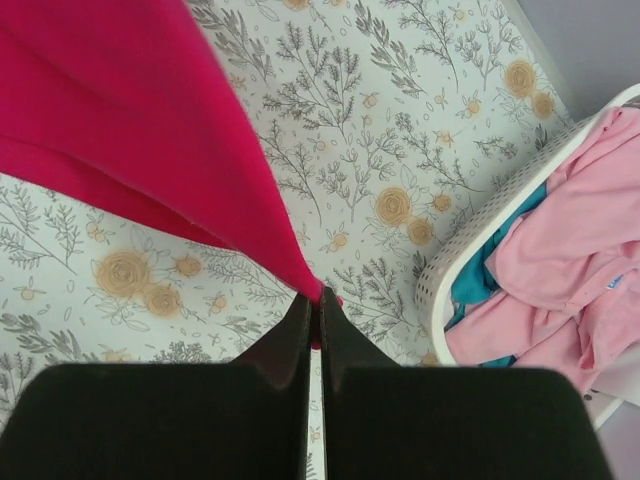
Question: What depth would a depth sensor at the camera report for the spot at (285, 153)?
Answer: Around 37.3 centimeters.

Question: From where this photo was taken, how far away is the spot at (430, 27)?
Answer: That's 39.6 centimeters.

Question: the spot at (212, 35) further from lens than the spot at (440, 168)
Reply YES or NO.
Answer: NO

Question: Find the depth of the spot at (600, 343).
Answer: The spot at (600, 343) sits about 36.2 centimeters away.

Question: The spot at (474, 262) — depth?
Answer: It's roughly 35.5 centimeters from the lens.

